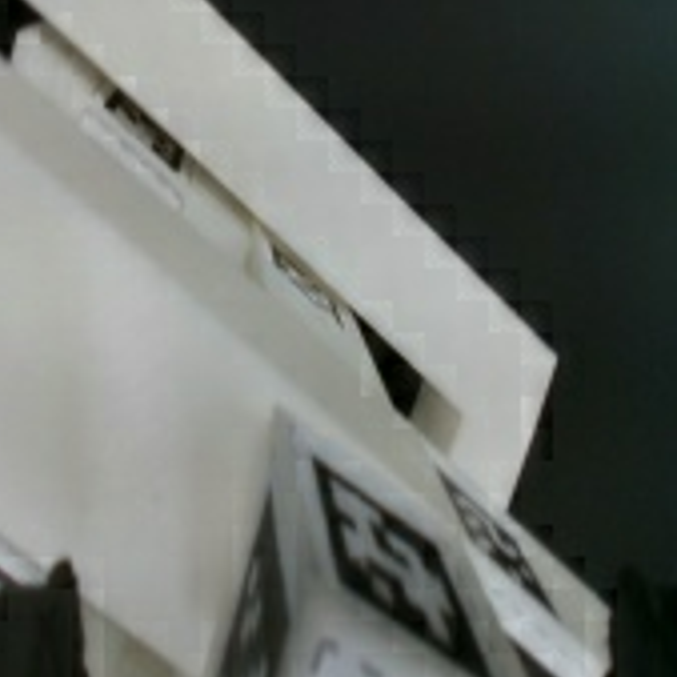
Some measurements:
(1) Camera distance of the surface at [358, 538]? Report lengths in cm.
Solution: 7.7
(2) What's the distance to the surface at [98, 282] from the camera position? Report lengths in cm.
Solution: 8.9
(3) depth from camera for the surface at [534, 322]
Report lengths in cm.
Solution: 21.4
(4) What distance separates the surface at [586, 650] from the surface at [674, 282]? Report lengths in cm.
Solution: 13.7
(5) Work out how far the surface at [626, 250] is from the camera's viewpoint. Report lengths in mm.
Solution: 215
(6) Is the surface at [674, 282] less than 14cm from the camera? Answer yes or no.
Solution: no
